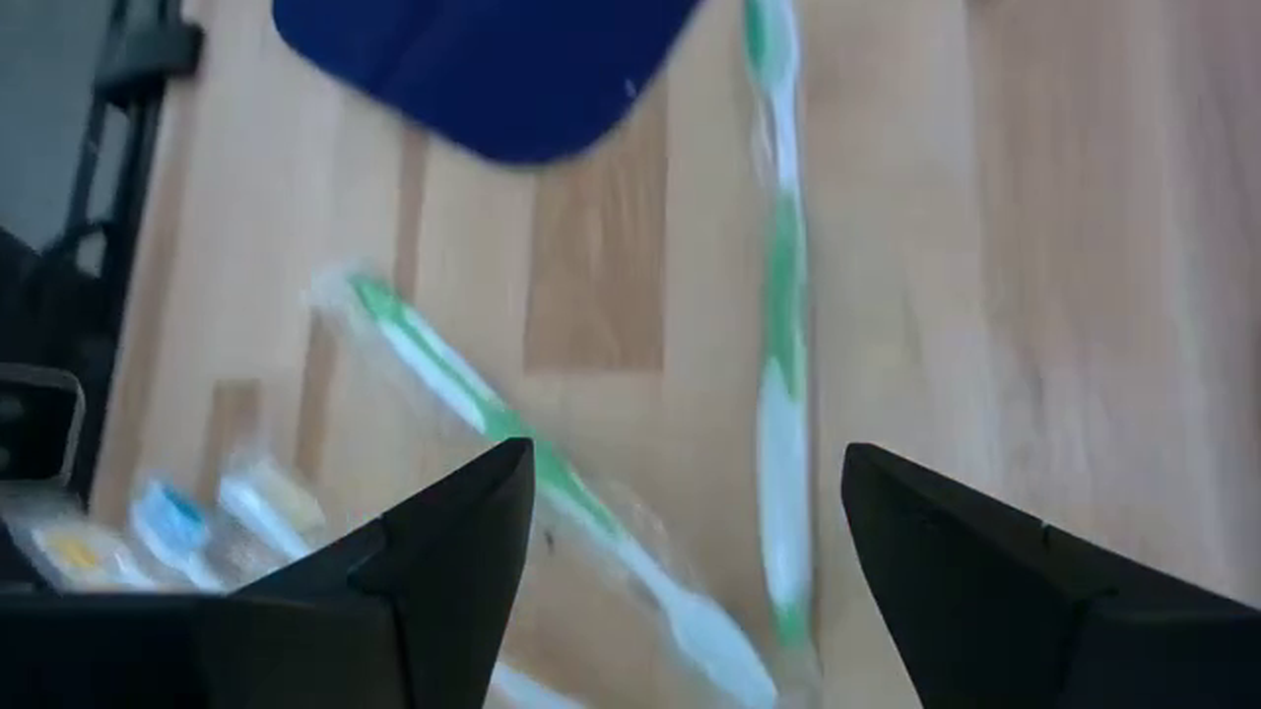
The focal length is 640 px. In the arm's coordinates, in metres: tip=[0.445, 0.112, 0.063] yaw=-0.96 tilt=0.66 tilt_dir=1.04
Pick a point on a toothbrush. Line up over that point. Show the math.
Toothbrush: at (712, 641)
Where the gripper would land: (748, 482)
Error right in the picture ~ -0.011 m
Error up in the picture ~ -0.041 m
Picture right, in the arm's axes = (cos(yaw), sin(yaw)) = (cos(-0.96), sin(-0.96)) = (0.574, -0.819)
Picture up, in the arm's axes = (-sin(yaw), cos(yaw)) = (0.819, 0.574)
Move = error right * picture right + error up * picture up = -0.011 * (0.574, -0.819) + (-0.041) * (0.819, 0.574) = (-0.040, -0.015) m
Target = tip + move = (0.445, 0.112) + (-0.040, -0.015) = (0.405, 0.097) m
Length of the move = sqrt((-0.040)**2 + (-0.015)**2) = 0.043 m
Lined up before the move (within 0.02 m)? 0.043 >= 0.02, so no
